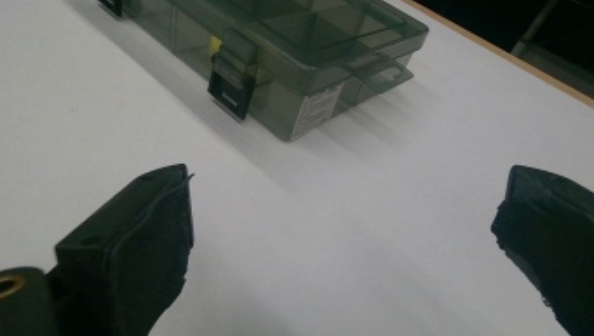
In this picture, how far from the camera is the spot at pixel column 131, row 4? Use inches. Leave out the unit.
9.3
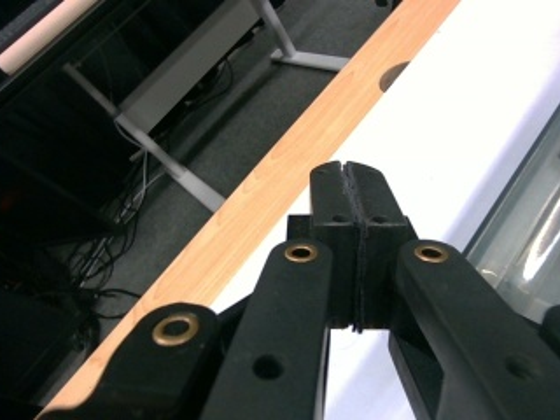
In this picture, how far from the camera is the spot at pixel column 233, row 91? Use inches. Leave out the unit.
75.9
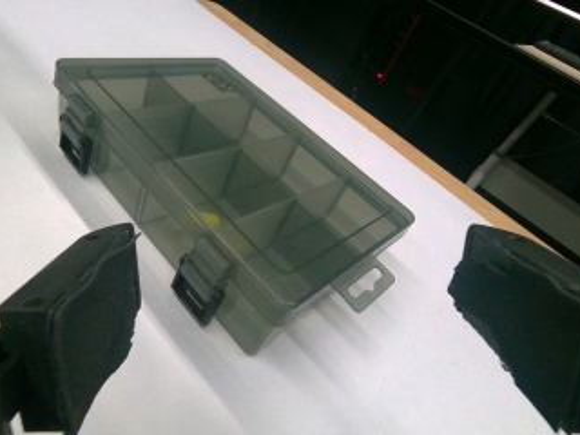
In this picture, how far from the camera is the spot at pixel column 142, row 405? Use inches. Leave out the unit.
5.9
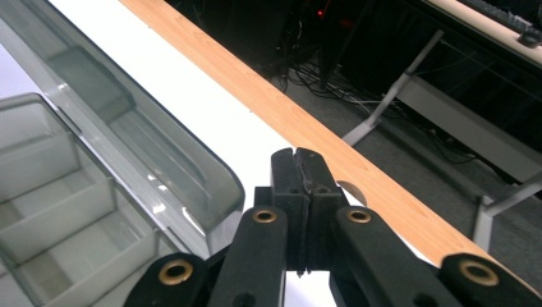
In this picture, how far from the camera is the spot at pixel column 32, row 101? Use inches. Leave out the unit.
7.9
